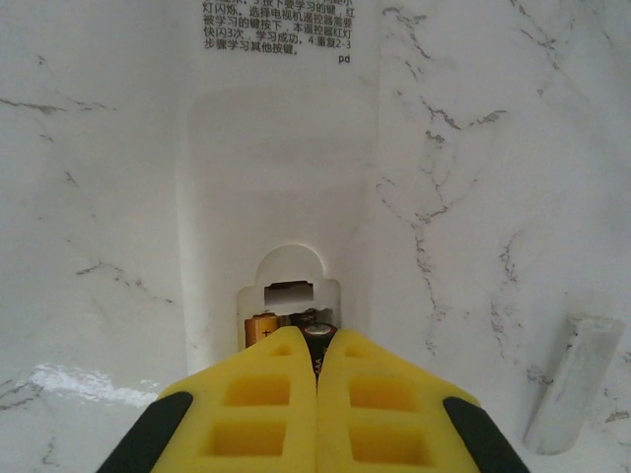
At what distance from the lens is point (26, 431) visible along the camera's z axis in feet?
0.324

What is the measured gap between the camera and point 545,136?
0.129m

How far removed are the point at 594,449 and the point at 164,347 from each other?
7.35 inches

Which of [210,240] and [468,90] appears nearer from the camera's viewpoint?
[210,240]

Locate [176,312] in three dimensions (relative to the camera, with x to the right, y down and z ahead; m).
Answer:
(-0.037, 0.021, 0.104)

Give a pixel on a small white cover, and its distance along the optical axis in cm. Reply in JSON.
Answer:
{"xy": [578, 378], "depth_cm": 14.4}

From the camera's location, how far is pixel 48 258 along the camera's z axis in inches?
3.66

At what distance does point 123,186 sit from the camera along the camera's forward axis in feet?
0.311

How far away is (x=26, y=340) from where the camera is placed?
9.5cm

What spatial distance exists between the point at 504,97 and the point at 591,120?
1.52 inches

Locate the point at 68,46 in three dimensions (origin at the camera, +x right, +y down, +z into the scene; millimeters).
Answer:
(-55, -42, 86)

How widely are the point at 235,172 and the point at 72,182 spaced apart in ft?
0.135

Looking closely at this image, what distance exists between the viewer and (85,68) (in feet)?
0.288

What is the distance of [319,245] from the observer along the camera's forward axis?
9.1 cm

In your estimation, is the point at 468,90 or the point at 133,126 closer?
the point at 133,126

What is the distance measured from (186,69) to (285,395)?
0.223 feet

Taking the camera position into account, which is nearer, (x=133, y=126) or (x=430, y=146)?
(x=133, y=126)

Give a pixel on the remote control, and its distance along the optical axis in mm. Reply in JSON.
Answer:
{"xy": [282, 168], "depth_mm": 87}

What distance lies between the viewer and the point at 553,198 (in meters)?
0.135
